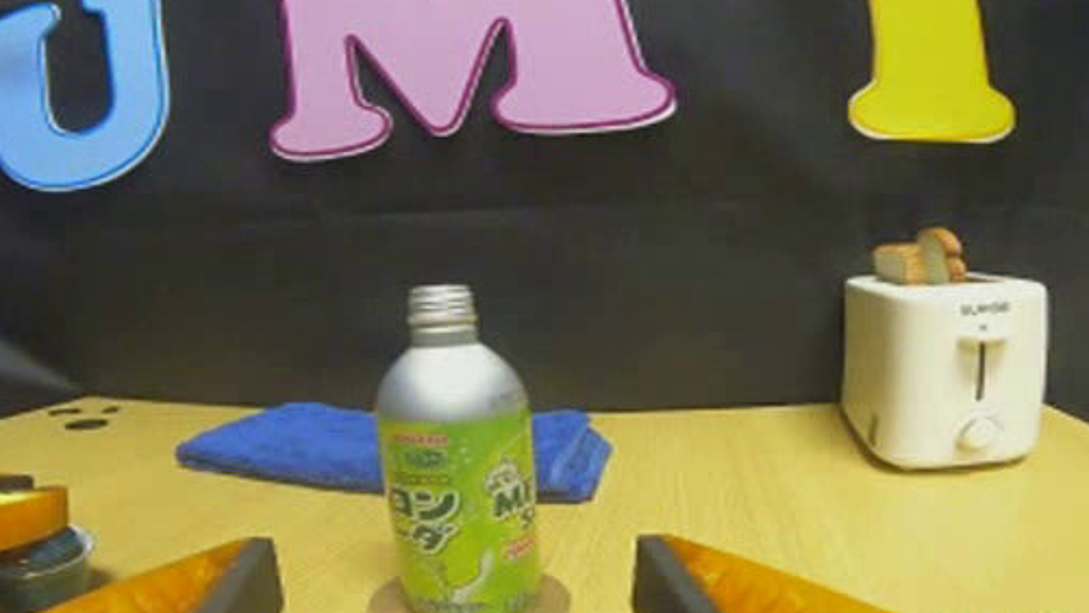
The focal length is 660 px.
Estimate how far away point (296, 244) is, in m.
0.617
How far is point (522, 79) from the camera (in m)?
0.523
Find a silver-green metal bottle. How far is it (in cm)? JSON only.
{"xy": [459, 474], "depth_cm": 25.8}
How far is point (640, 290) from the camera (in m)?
0.569
